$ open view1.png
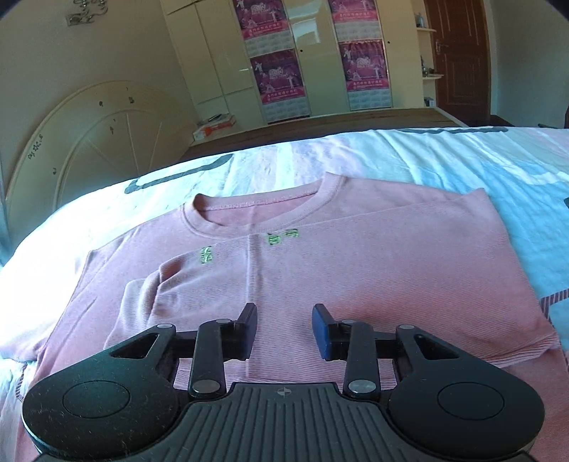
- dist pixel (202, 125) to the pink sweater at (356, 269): 226 centimetres
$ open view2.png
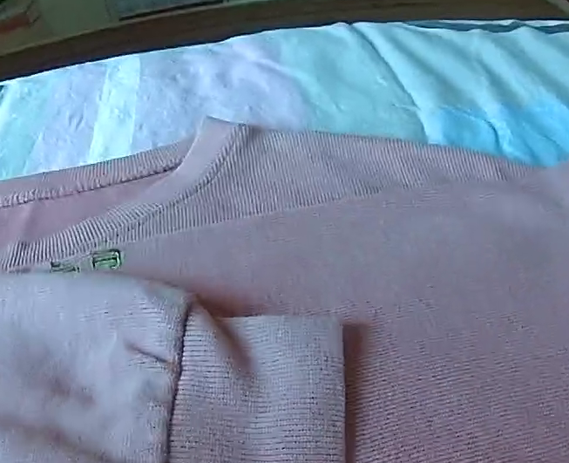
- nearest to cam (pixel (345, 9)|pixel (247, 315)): Pixel (247, 315)
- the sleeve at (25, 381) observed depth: 21 centimetres
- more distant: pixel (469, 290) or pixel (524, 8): Pixel (524, 8)
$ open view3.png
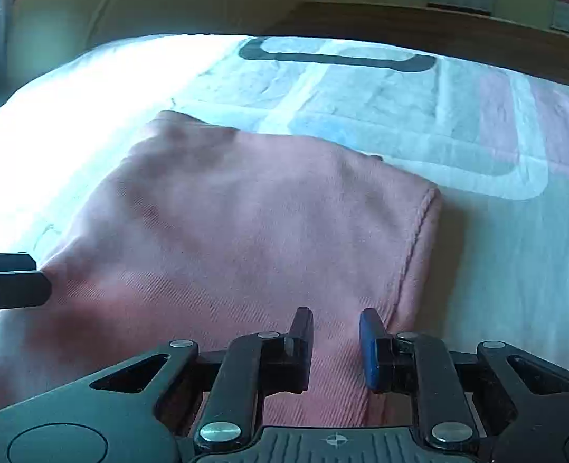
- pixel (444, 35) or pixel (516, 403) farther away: Pixel (444, 35)
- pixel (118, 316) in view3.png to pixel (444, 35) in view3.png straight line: 162 centimetres
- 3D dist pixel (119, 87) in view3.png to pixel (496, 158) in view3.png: 45 centimetres
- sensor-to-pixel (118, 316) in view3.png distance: 20 centimetres
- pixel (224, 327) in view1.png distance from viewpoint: 9 centimetres
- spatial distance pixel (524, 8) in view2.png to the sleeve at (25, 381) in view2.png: 178 centimetres
